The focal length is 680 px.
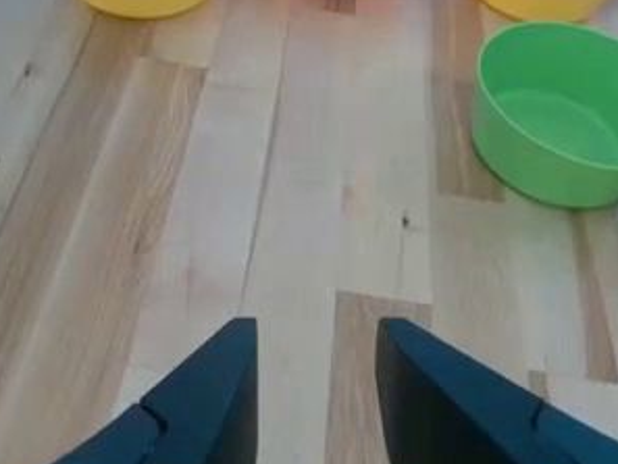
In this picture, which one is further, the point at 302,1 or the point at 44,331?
the point at 302,1

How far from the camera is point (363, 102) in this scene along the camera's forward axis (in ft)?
1.35

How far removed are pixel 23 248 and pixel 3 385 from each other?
0.07 metres

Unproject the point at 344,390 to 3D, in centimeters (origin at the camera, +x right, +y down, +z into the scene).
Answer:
(1.5, 6.8, 29.2)

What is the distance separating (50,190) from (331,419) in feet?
0.59

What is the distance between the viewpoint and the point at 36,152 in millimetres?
347

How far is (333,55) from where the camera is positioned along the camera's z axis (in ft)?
1.43

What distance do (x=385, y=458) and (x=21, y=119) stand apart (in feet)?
0.84

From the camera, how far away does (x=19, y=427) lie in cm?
25.9

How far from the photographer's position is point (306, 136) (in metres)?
0.39

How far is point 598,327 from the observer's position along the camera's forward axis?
1.098 ft

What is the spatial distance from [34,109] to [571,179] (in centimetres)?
29.0

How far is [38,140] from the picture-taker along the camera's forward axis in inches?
13.86

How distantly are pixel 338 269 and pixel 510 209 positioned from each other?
109mm

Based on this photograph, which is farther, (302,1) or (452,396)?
(302,1)

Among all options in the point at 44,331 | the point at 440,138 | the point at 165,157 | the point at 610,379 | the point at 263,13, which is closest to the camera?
the point at 44,331

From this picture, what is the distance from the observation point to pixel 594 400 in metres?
0.31

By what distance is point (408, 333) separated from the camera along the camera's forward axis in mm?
100

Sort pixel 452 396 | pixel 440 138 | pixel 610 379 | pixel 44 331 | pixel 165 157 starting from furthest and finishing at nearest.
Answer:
pixel 440 138 > pixel 165 157 > pixel 610 379 > pixel 44 331 > pixel 452 396

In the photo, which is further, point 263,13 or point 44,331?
point 263,13

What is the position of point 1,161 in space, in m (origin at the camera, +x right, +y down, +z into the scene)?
(-0.161, -0.037, 0.340)

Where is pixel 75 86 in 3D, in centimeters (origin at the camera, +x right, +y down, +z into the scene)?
(-13.6, -8.5, 38.2)

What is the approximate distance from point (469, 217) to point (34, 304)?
0.732 ft
